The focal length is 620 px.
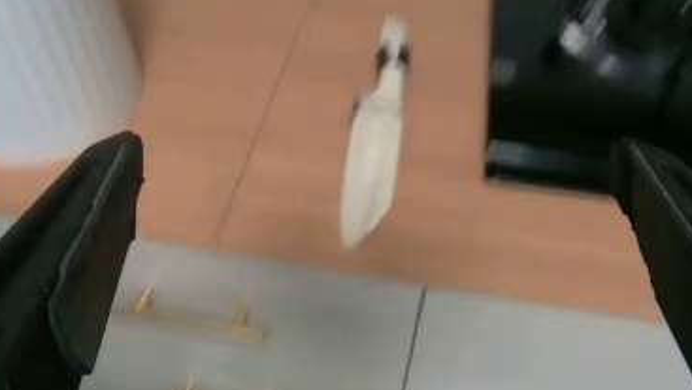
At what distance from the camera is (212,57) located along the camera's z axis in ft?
1.946

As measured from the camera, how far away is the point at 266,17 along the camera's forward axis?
63.9cm

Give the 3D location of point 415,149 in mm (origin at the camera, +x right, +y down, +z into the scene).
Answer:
(58, -38, 522)

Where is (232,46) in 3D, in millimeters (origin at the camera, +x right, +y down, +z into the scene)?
(-114, -148, 607)

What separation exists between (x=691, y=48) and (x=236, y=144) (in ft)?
1.439

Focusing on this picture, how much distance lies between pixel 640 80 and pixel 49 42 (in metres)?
0.507

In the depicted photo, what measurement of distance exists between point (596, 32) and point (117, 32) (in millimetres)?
455

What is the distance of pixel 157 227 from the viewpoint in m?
0.468

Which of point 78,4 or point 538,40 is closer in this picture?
point 78,4

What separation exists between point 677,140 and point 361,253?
30.0 centimetres

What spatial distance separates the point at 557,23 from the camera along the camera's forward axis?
0.630m

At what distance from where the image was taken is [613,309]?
1.448 feet

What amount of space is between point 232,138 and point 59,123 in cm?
13.7

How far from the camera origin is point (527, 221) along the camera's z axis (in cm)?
47.8

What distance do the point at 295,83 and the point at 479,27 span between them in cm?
20.6

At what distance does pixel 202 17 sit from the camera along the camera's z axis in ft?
2.073

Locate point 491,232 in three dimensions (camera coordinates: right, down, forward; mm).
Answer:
(109, 29, 471)

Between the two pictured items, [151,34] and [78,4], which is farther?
[151,34]

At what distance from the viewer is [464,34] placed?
62.3cm

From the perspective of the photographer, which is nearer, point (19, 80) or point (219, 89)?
point (19, 80)

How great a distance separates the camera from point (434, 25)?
2.074 ft
